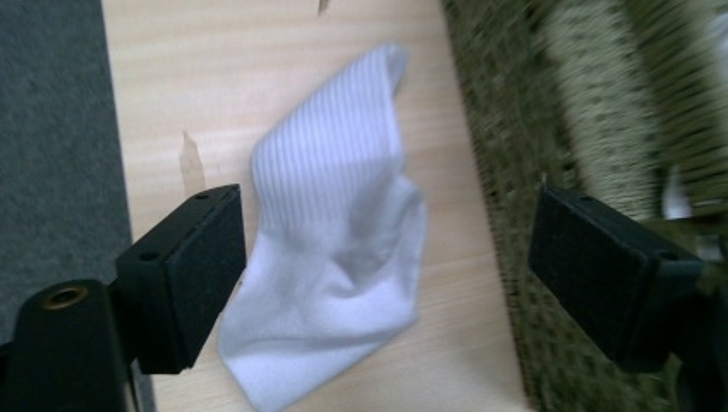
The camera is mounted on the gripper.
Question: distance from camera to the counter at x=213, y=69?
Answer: The depth is 190 millimetres.

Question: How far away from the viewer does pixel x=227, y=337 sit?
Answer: I'd say 162 millimetres.

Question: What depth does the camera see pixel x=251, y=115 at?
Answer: 189 millimetres or so.

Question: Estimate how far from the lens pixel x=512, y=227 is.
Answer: The camera is 180 millimetres from pixel x=512, y=227.

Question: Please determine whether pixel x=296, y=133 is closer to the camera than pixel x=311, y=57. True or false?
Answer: true

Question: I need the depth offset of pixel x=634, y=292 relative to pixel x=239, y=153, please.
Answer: Close to -117 millimetres.

